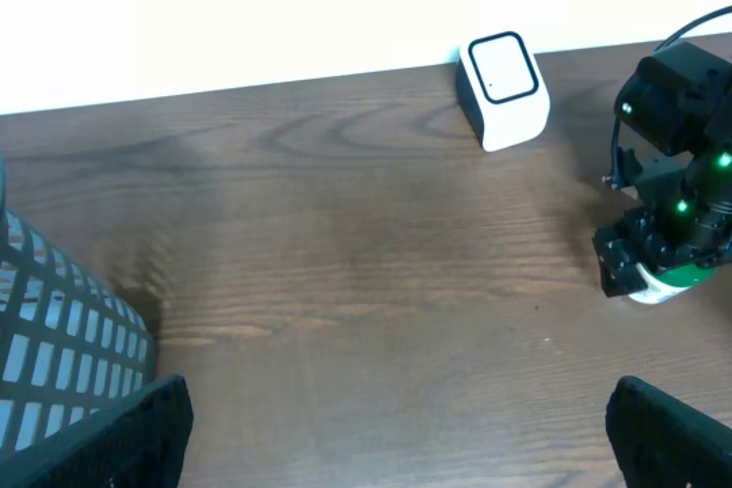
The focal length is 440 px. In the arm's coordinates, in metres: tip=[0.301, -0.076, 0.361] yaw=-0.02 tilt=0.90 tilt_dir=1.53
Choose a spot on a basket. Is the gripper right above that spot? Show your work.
Basket: at (57, 351)
Spot straight below the gripper: (385, 440)
Error right in the image: about -0.218 m
Error up in the image: about 0.047 m
Image right, in the arm's axes = (cos(yaw), sin(yaw)) = (cos(-0.02), sin(-0.02)) = (1.000, -0.020)
Image up, in the arm's axes = (-sin(yaw), cos(yaw)) = (0.020, 1.000)
Move = error right * image right + error up * image up = -0.218 * (1.000, -0.020) + 0.047 * (0.020, 1.000) = (-0.217, 0.051) m
Goal = tip + move = (0.301, -0.076) + (-0.217, 0.051) = (0.084, -0.025) m
Length of the move = sqrt((-0.217)^2 + 0.051^2) = 0.223 m
Lined up (within 0.02 m)? 0.223 >= 0.02, so no
